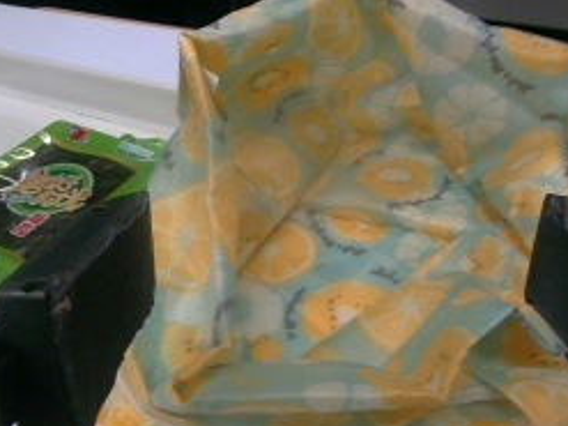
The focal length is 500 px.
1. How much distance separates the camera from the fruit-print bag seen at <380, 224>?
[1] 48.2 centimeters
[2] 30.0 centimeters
[2] 30.0 centimeters
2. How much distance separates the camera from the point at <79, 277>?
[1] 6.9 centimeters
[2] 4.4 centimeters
[1] 6.9 centimeters
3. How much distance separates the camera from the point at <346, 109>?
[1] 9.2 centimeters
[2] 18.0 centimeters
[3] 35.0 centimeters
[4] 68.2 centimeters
[3] 35.0 centimeters
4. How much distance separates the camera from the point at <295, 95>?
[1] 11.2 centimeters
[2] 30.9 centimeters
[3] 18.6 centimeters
[2] 30.9 centimeters
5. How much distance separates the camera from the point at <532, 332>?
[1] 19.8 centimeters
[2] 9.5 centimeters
[1] 19.8 centimeters
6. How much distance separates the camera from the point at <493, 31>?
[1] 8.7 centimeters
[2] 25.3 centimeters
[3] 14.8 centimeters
[2] 25.3 centimeters
